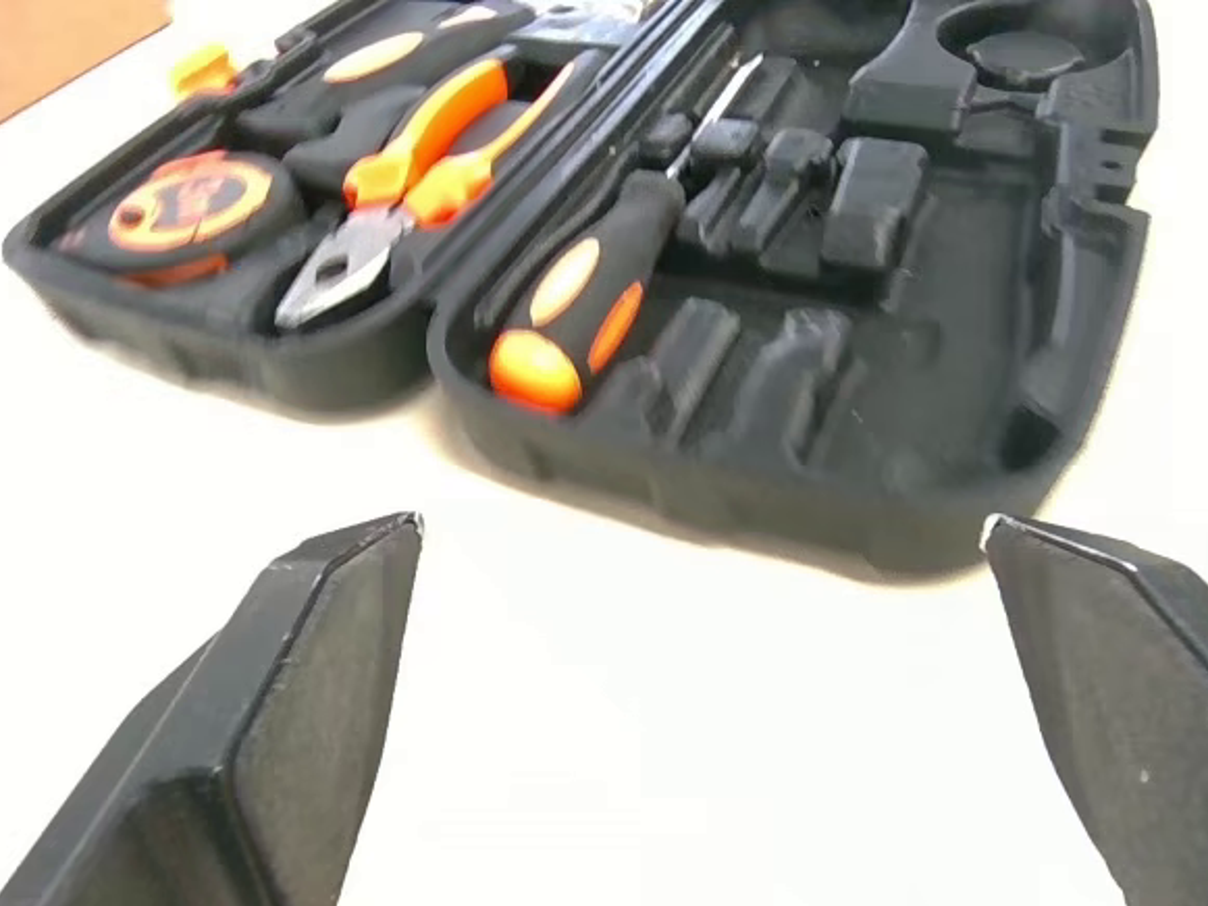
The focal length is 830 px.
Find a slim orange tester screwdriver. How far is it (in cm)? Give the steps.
Position in the image: (568, 327)
Endpoints: (571, 247), (641, 299)
Apparent size = √((641 - 571)² + (299 - 247)²) = 87 px
Real size ≈ 2.2 cm
Distance = focal length × real size / apparent size = 830 × 2.2 / 87 = 21.0 cm
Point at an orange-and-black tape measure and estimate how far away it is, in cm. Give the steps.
Position in the image: (208, 206)
Endpoints: (108, 270), (277, 164)
Apparent size = √((277 - 108)² + (270 - 164)²) = 199 px
Real size ≈ 5.7 cm
Distance = focal length × real size / apparent size = 830 × 5.7 / 199 = 23.8 cm
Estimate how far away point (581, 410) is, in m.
0.187
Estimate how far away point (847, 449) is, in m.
0.179
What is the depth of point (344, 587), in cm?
7.8
